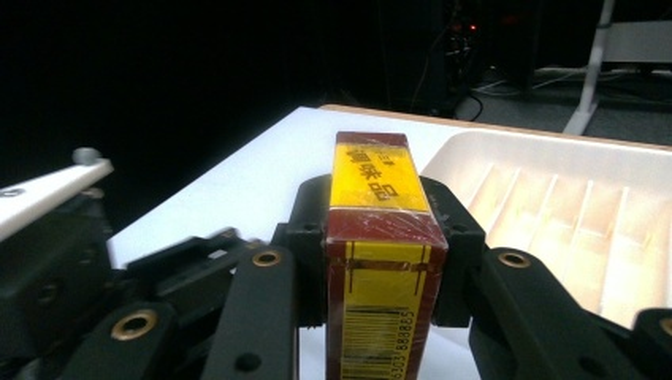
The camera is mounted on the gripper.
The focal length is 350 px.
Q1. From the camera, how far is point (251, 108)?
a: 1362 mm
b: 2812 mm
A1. a

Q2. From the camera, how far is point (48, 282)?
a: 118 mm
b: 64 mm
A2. a

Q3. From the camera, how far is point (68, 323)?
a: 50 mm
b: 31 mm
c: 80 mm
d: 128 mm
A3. d

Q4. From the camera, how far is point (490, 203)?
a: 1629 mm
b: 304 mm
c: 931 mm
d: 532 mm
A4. b

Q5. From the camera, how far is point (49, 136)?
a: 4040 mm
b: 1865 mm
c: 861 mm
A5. c

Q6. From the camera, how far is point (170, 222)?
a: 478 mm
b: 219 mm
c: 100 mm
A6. a

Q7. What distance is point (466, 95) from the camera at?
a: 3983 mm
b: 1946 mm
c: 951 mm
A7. b

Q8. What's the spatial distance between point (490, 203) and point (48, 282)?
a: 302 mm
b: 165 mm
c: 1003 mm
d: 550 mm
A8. a

